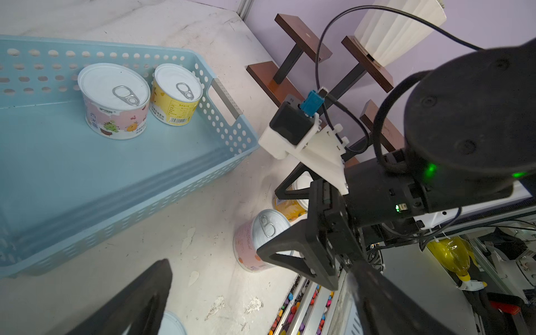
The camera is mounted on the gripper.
Which way is the pink-labelled can near (116, 92), left or right of the gripper jaws?
left

Guess how far the light blue basket near (82, 184) is from the lens. Use centimeters. A rough figure will do.
23

Along the gripper's pointing direction, how far is the fingertip plane from the pink-labelled can near (116, 92), in centimeters? A rough figure will do.
20

